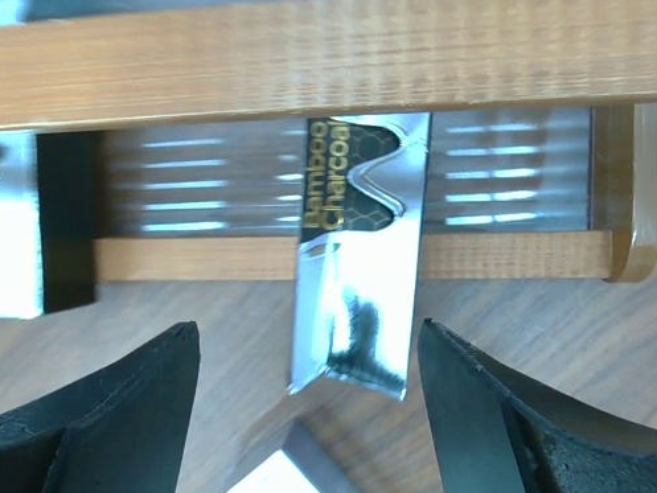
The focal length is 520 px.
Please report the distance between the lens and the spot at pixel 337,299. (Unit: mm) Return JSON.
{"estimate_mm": 180}
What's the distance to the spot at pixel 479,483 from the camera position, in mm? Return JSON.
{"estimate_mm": 95}
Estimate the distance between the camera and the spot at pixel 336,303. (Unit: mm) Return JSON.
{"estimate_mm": 180}
